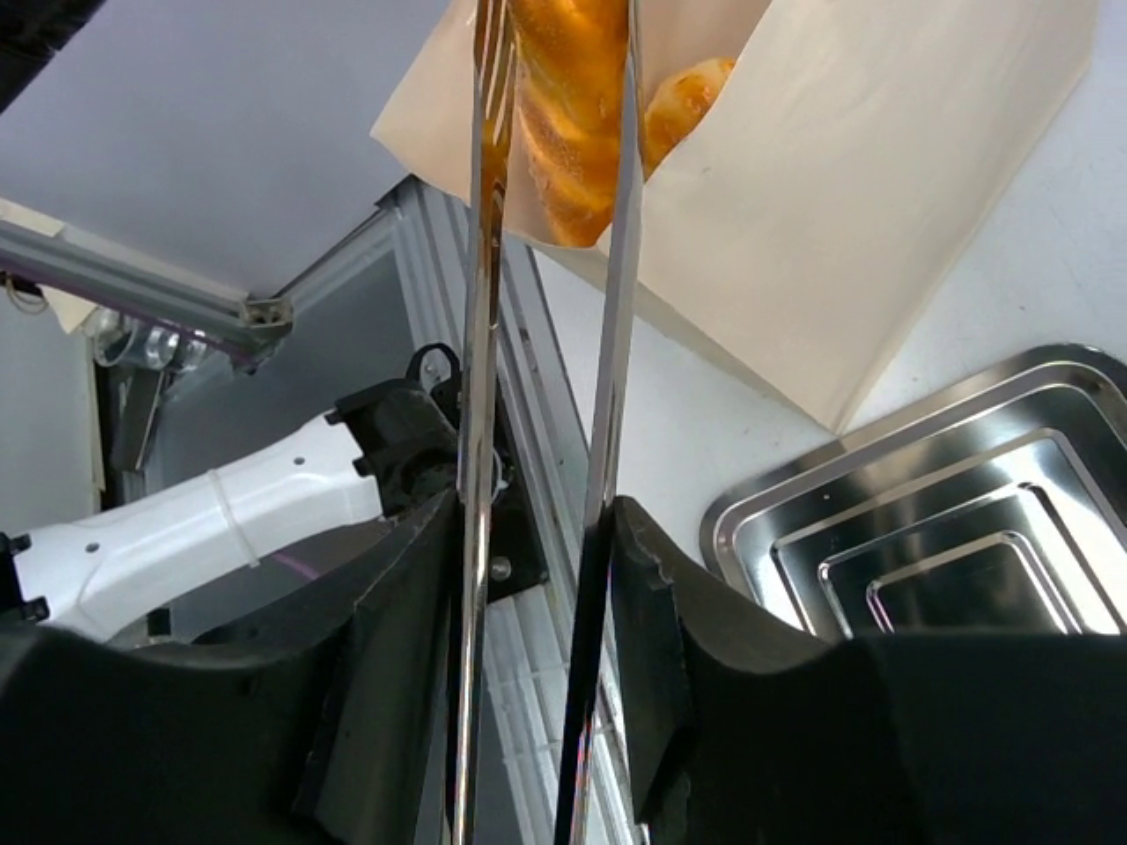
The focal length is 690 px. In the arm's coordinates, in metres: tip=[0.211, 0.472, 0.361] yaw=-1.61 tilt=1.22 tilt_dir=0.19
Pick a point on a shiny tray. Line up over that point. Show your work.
Shiny tray: at (969, 511)
Where the gripper would land: (830, 583)
Error right in the image ≈ 0.080 m
Error up in the image ≈ 0.039 m
Image right, in the arm's axes = (cos(yaw), sin(yaw)) = (cos(-1.61), sin(-1.61)) = (-0.039, -0.999)
Image up, in the arm's axes = (-sin(yaw), cos(yaw)) = (0.999, -0.039)
Move = error right × image right + error up × image up = 0.080 × (-0.039, -0.999) + 0.039 × (0.999, -0.039) = (0.036, -0.081) m
Goal = tip + move = (0.211, 0.472) + (0.036, -0.081) = (0.247, 0.391) m
Distance to move = √(0.036² + (-0.081)²) = 0.089 m
Lined up before the move (within 0.02 m)? 0.089 ≥ 0.02, so no
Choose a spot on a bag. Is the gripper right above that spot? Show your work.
Bag: at (870, 124)
Where the gripper would land: (830, 583)
Error right in the image ≈ 0.069 m
Error up in the image ≈ 0.136 m
Image right, in the arm's axes = (cos(yaw), sin(yaw)) = (cos(-1.61), sin(-1.61)) = (-0.039, -0.999)
Image up, in the arm's axes = (-sin(yaw), cos(yaw)) = (0.999, -0.039)
Move = error right × image right + error up × image up = 0.069 × (-0.039, -0.999) + 0.136 × (0.999, -0.039) = (0.133, -0.074) m
Goal = tip + move = (0.211, 0.472) + (0.133, -0.074) = (0.344, 0.398) m
Distance to move = √(0.133² + (-0.074)²) = 0.152 m
Lined up (within 0.02 m)? 0.152 ≥ 0.02, so no
